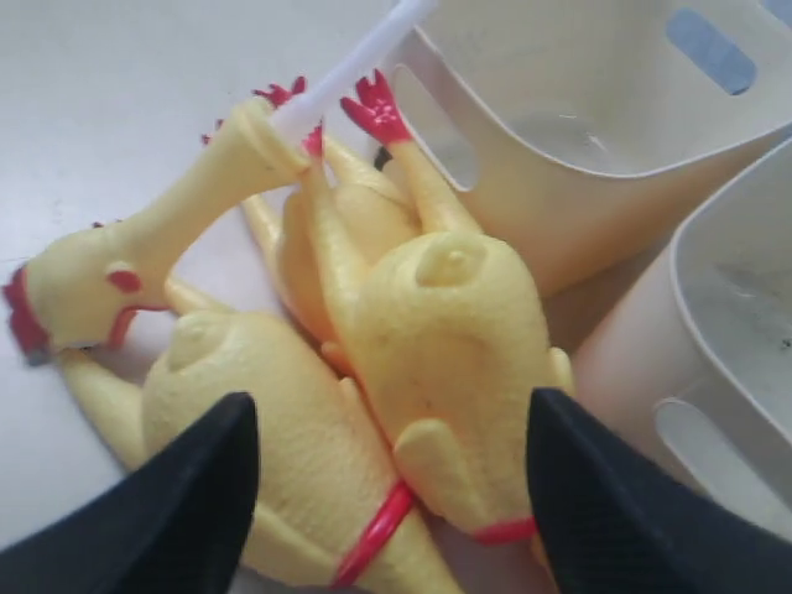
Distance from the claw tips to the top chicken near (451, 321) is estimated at 11 cm.
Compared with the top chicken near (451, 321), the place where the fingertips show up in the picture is lower.
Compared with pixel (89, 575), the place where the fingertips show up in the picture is higher.
